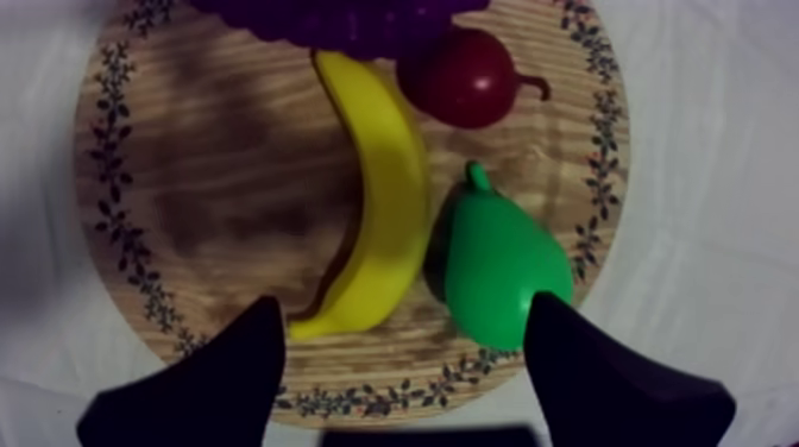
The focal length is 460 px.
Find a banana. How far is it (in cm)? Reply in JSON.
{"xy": [370, 285], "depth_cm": 22.6}
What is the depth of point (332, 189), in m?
0.244
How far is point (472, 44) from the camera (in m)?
0.197
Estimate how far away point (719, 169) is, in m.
0.309
